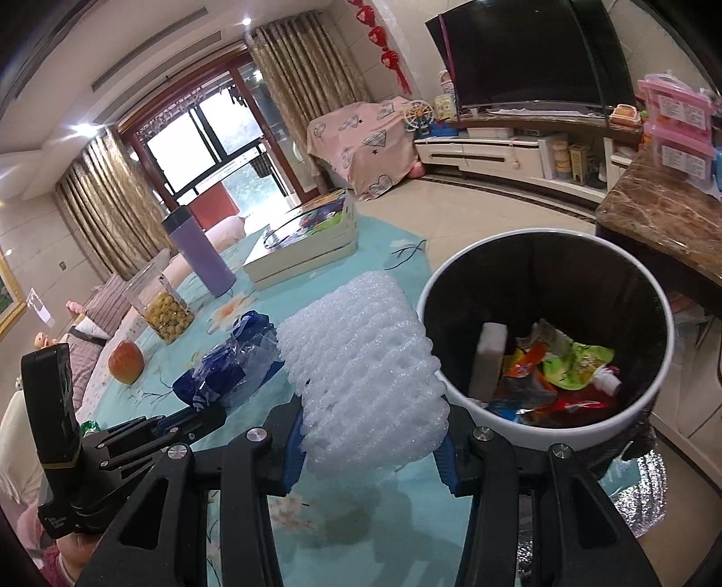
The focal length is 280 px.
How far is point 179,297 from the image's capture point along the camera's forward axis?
45.6 cm

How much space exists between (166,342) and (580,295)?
65.5cm

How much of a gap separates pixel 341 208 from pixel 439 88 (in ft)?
6.49

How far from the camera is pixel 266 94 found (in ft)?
6.70

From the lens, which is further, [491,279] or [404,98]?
[404,98]

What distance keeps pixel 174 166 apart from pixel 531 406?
427.0 centimetres

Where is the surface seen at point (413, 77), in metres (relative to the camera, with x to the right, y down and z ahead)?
(0.359, -1.816, 1.582)

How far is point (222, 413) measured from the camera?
0.17m

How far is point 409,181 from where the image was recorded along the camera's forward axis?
204.4cm

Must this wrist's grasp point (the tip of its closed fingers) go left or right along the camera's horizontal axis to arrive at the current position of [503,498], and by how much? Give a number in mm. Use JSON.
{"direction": "right", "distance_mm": 30}

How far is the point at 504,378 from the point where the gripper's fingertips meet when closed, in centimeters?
15.1

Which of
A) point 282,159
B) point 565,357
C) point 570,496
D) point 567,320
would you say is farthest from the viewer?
point 282,159

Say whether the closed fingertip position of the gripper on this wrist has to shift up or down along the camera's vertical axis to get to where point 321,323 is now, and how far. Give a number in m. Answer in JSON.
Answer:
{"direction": "up", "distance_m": 0.032}

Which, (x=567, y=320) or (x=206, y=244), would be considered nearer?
(x=567, y=320)

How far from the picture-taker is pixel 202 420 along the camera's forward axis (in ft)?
0.50

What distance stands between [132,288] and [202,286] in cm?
22.4

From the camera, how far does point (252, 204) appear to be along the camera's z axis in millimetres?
3502

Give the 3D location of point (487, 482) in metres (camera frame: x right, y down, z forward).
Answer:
(0.029, 0.042, 0.054)

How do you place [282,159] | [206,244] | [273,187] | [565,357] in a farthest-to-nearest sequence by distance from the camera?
[273,187] → [282,159] → [206,244] → [565,357]

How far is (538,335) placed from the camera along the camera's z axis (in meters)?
0.25

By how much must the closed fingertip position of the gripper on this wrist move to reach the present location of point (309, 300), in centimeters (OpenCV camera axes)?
(-7.1, -4.8, 20.7)

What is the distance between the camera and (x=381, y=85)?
202.8 cm

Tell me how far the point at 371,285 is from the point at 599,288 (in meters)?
0.23

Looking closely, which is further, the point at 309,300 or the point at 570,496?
the point at 309,300

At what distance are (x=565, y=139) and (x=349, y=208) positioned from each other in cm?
127.5

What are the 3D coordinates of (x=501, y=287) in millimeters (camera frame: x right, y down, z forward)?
(132, -22, 250)

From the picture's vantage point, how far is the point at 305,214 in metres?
0.47
